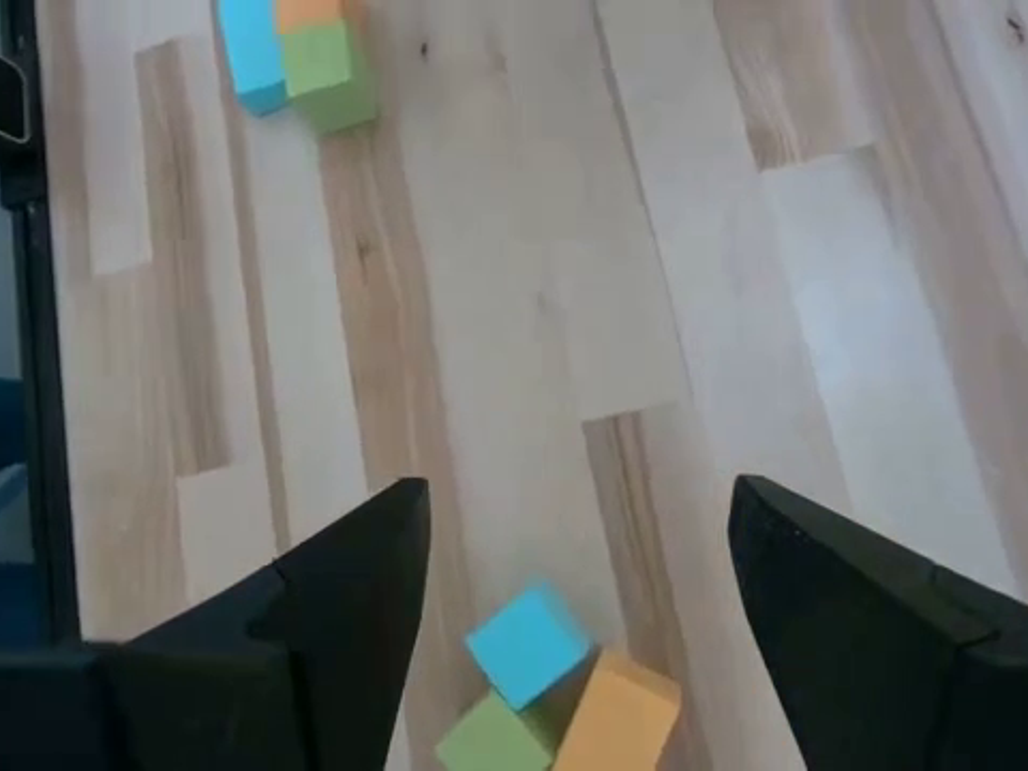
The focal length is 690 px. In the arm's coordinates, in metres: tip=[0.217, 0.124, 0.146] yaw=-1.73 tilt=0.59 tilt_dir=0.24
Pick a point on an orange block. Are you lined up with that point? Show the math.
Orange block: pixel (615, 718)
Where the gripper would land: (651, 513)
Gap right in the picture ≈ -0.012 m
Gap up in the picture ≈ -0.066 m
Picture right, in the arm's axes = (cos(yaw), sin(yaw)) = (cos(-1.73), sin(-1.73)) = (-0.159, -0.987)
Picture up, in the arm's axes = (-sin(yaw), cos(yaw)) = (0.987, -0.159)
Move = gap right × picture right + gap up × picture up = -0.012 × (-0.159, -0.987) + (-0.066) × (0.987, -0.159) = (-0.063, 0.022) m
New position = tip + move = (0.217, 0.124) + (-0.063, 0.022) = (0.154, 0.146) m
Length of the move = √((-0.063)² + 0.022²) = 0.067 m
Lined up (within 0.02 m)? 0.067 ≥ 0.02, so no
